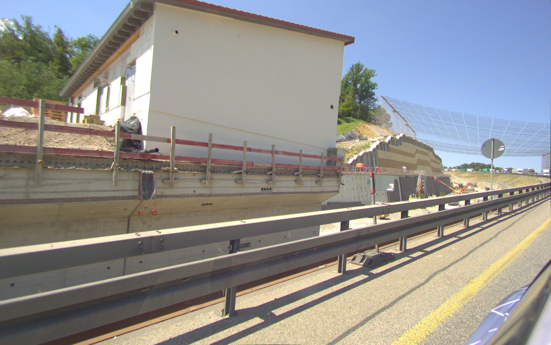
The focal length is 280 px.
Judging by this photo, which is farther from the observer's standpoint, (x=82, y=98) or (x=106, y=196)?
(x=82, y=98)

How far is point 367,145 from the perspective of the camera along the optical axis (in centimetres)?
7884

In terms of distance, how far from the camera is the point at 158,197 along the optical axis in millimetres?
8734

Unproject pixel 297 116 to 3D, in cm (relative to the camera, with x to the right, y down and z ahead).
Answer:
(121, -242, 1359)

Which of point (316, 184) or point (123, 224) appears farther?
point (316, 184)

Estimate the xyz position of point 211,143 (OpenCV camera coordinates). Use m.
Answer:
(-2.08, -0.86, 9.74)

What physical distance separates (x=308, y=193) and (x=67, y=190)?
9.33 metres

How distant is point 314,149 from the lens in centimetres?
1458

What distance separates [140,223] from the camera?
9462mm

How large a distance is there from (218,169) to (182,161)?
1401 mm

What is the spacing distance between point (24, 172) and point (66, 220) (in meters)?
1.92

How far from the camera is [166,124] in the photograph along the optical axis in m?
9.39

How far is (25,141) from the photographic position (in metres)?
7.33

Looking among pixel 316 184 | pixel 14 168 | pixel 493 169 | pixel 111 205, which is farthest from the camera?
pixel 316 184

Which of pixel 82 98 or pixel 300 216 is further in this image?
pixel 82 98

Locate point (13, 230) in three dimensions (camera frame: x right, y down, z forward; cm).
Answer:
(-669, 152, 738)

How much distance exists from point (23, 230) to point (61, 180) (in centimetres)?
186

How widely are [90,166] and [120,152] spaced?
31.9 inches

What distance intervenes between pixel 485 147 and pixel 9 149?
15.1m

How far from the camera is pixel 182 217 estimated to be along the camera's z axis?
34.2ft

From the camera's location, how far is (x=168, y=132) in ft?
31.0

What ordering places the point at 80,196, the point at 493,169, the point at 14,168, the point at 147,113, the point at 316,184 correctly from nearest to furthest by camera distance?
the point at 14,168, the point at 80,196, the point at 147,113, the point at 493,169, the point at 316,184

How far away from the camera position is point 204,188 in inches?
386
